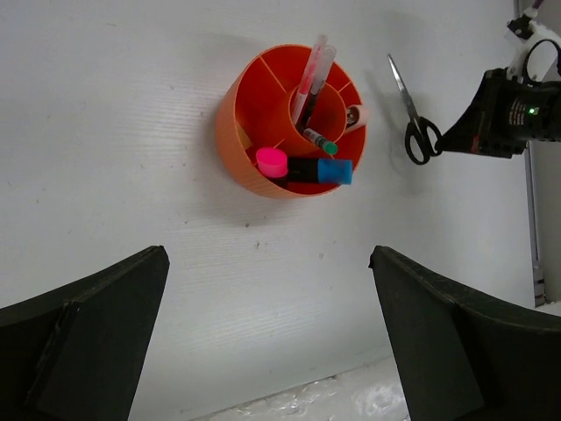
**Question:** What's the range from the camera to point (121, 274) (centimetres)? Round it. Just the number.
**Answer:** 11

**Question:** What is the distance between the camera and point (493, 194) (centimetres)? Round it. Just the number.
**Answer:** 61

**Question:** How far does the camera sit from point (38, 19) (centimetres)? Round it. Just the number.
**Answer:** 32

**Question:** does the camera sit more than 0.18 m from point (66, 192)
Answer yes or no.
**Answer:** yes

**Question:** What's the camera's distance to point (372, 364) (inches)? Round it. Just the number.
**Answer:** 19

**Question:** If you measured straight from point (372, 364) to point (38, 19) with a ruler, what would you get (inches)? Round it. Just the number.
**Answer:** 22

